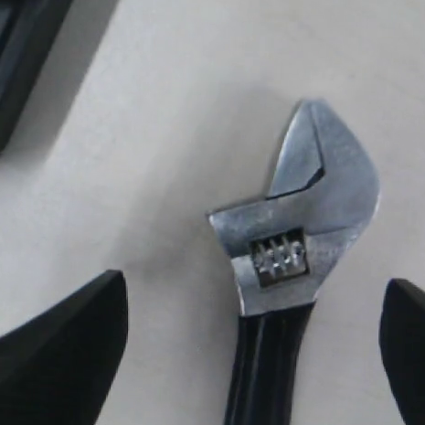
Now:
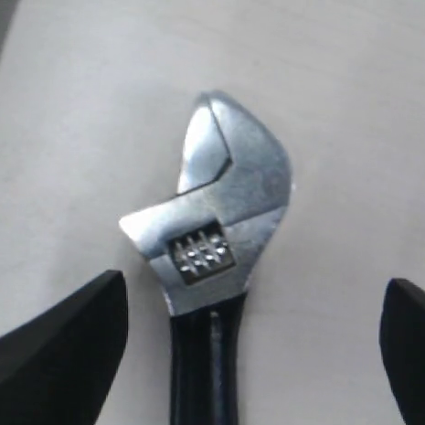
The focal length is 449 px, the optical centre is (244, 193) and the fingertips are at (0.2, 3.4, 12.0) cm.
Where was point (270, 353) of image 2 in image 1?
[327, 362]
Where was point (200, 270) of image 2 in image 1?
[276, 274]
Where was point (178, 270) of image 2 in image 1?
[256, 272]
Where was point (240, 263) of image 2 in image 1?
[314, 273]
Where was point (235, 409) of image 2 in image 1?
[289, 413]
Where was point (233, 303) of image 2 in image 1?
[301, 311]
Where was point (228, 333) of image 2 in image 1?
[291, 339]
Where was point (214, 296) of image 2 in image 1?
[285, 301]
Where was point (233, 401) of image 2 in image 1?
[288, 406]
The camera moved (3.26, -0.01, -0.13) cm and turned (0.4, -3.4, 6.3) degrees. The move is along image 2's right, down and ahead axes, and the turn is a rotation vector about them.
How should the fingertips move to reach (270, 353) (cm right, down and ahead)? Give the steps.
Match in image 1: (327, 362)
Lens distortion: small
Corrected for the turn = (327, 362) rotated by (-0.4, 3.4, -6.3) degrees = (374, 356)
Shift in x = 374 - 270 = 104 px
Pixels from centre = 374 - 244 = 130 px
Depth = (focal length * move right - pixels from centre * move ahead) / shift = (449 * 3.26 - 130 * (-0.13)) / 104 = (1463.74 - (-16.9)) / 104 = 1480.64 / 104 = 14.2 cm
Right of the camera = (x - centre x) * depth / focal length = (270 - 244) * 14.2 / 449 = 0.8 cm
Down from the camera = (y - centre y) * depth / focal length = (353 - 193) * 14.2 / 449 = 5.1 cm
Offset = (right, down, depth) - fingertips = (0.8, 5.1, 14.2) - (0.2, 3.4, 12.0) = (0.6, 1.7, 2.2) cm
Would the fingertips close on that exact spot? no
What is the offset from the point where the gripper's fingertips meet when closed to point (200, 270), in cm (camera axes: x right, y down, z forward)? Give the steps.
Match in image 1: (276, 274)
Lens distortion: small
Corrected for the turn = (276, 274) rotated by (-0.4, 3.4, -6.3) degrees = (312, 272)
Shift in x = 312 - 200 = 112 px
Pixels from centre = 312 - 244 = 68 px
Depth = (focal length * move right - pixels from centre * move ahead) / shift = (449 * 3.26 - 68 * (-0.13)) / 112 = (1463.74 - (-8.84)) / 112 = 1472.58 / 112 = 13.1 cm
Right of the camera = (x - centre x) * depth / focal length = (200 - 244) * 13.1 / 449 = -1.3 cm
Down from the camera = (y - centre y) * depth / focal length = (270 - 193) * 13.1 / 449 = 2.2 cm
Offset = (right, down, depth) - fingertips = (-1.3, 2.2, 13.1) - (0.2, 3.4, 12.0) = (-1.5, -1.2, 1.1) cm
Would the fingertips close on that exact spot? maybe
